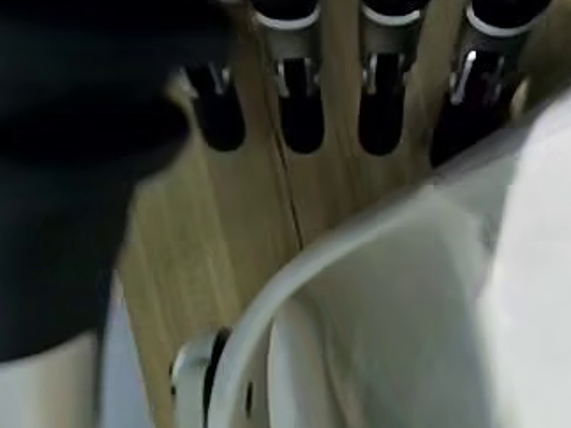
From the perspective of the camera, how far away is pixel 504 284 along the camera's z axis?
0.428 ft

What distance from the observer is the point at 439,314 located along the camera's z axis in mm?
141

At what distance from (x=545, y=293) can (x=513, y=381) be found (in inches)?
1.04

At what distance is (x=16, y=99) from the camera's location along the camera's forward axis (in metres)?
0.051

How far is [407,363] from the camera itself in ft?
0.497

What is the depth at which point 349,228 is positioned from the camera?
4.79 inches

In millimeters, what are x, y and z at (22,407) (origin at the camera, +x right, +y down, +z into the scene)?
(-29, 22, 65)

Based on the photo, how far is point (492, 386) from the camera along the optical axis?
0.459 feet

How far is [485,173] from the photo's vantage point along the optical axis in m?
0.116

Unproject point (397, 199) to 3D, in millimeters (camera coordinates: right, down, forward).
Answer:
(25, -3, 123)

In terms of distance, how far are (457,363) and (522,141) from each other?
0.212 ft

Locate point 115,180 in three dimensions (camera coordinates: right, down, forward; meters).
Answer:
(-0.017, -0.003, 0.059)

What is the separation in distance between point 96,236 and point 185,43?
0.88 inches

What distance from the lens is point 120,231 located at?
66mm

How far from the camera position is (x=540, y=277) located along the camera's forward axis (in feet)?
0.414
